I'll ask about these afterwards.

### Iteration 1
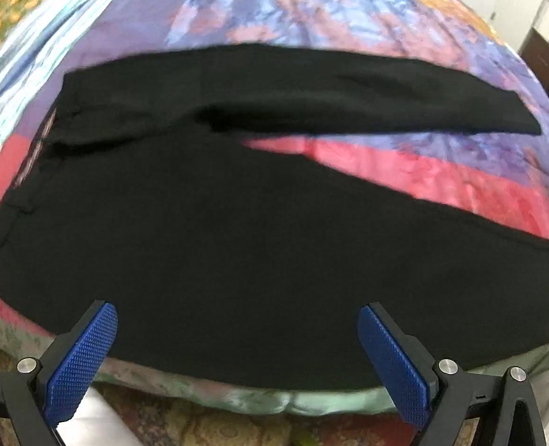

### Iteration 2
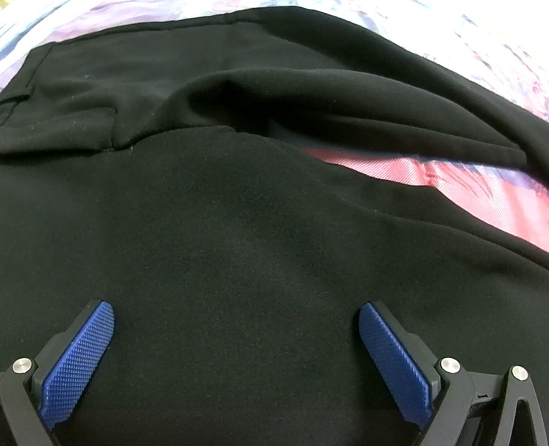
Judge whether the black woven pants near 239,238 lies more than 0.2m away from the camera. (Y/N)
N.
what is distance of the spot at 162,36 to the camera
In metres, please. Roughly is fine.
0.21m.
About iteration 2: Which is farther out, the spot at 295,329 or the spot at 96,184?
The spot at 96,184 is more distant.
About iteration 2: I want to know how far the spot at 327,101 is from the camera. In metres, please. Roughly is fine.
Looks like 0.14m.
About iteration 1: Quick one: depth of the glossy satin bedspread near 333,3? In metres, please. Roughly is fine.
That's 0.50m.
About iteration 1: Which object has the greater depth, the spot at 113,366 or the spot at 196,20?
The spot at 196,20 is the farther one.
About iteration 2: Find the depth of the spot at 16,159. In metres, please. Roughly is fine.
I'd say 0.12m.
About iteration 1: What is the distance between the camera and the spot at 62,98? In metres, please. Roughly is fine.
Around 0.30m.
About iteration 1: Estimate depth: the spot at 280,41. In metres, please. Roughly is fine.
Around 0.40m.
